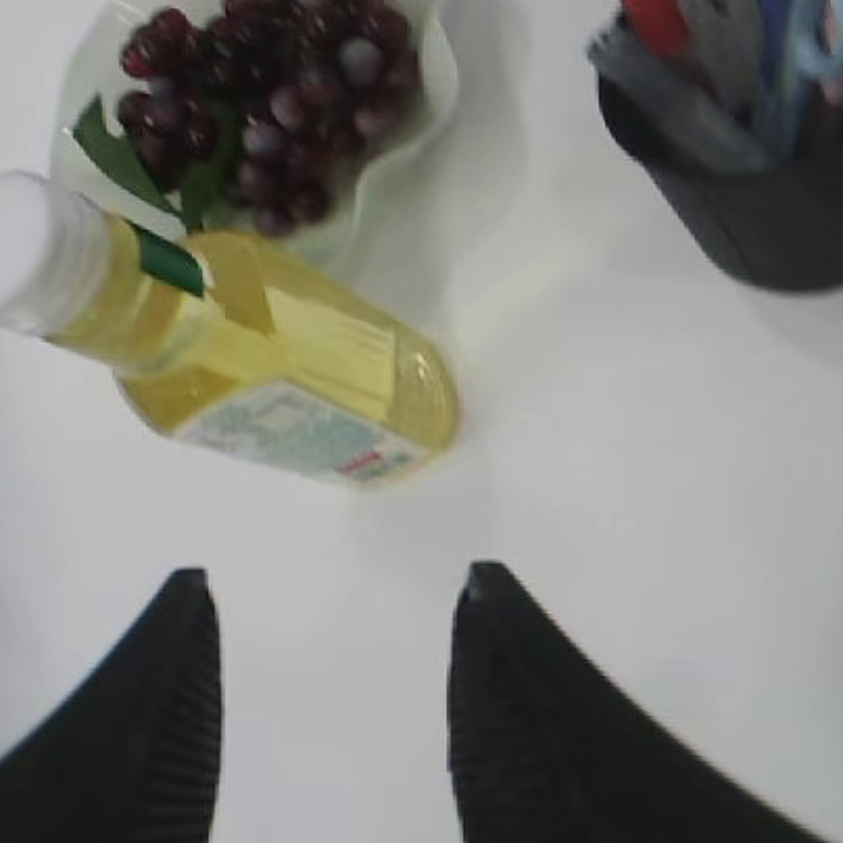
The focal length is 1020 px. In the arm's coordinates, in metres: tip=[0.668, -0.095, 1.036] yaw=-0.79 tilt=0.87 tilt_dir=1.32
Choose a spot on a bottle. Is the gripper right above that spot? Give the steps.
Bottle: pixel (232, 345)
Spot straight below the gripper: (720, 648)
Offset right in the picture ≈ -0.103 m
Offset up in the picture ≈ 0.084 m
Picture right, in the arm's axes = (cos(yaw), sin(yaw)) = (cos(-0.79), sin(-0.79)) = (0.704, -0.710)
Picture up, in the arm's axes = (-sin(yaw), cos(yaw)) = (0.710, 0.704)
Move = offset right × picture right + offset up × picture up = -0.103 × (0.704, -0.710) + 0.084 × (0.710, 0.704) = (-0.013, 0.132) m
New position = tip + move = (0.668, -0.095) + (-0.013, 0.132) = (0.655, 0.037) m
Length of the move = √((-0.013)² + 0.132²) = 0.133 m
Lined up (within 0.02 m)? 0.133 ≥ 0.02, so no
